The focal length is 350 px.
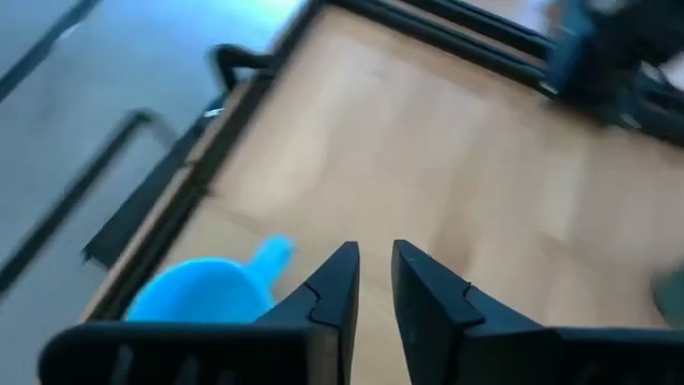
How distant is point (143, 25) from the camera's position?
4.245 feet

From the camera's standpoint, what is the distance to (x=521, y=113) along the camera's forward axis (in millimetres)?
444

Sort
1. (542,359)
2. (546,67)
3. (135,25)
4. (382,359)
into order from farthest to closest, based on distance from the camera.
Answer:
(135,25) → (546,67) → (382,359) → (542,359)

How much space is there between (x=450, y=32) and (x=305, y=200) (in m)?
0.306

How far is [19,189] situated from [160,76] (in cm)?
55.7

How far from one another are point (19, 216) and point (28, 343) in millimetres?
370

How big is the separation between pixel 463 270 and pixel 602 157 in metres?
0.245

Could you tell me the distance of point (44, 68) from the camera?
3.917 feet

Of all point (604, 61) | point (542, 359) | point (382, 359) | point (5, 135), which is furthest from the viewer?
point (5, 135)

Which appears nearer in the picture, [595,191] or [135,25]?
[595,191]

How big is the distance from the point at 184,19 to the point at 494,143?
52.89 inches

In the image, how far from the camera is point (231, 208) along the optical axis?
32.0cm

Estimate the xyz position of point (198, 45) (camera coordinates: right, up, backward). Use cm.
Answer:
(-54.7, 56.1, -127.9)

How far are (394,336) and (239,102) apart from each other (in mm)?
294

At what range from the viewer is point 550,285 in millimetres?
367

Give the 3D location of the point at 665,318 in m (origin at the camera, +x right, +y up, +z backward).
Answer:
(0.337, -0.128, -0.361)

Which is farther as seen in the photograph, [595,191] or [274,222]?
[595,191]

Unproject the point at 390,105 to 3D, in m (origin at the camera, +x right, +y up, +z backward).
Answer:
(0.057, 0.113, -0.431)

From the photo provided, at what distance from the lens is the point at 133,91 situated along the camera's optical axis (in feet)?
3.924

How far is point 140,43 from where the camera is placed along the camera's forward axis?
1.266 meters

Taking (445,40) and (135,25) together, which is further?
(135,25)

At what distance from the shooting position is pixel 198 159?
364 mm

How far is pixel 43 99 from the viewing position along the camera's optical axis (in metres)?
1.156
